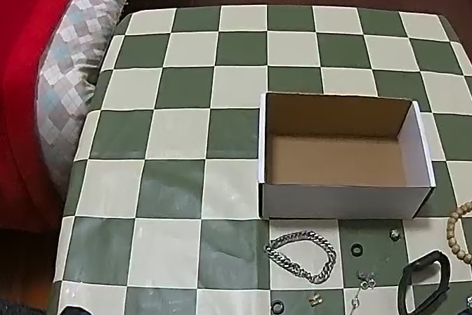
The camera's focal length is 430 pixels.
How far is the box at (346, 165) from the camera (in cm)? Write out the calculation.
Physical size ≈ 14.2 cm
Opposite edges: (346, 95), (346, 219)
Size in the image = 219 - 95 = 124 px
Distance = focal length × physical size / size in the image = 430 × 14.2 / 124 = 49.2 cm
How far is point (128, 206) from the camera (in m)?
0.476
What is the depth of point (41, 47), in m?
0.560
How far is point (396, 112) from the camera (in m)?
0.495
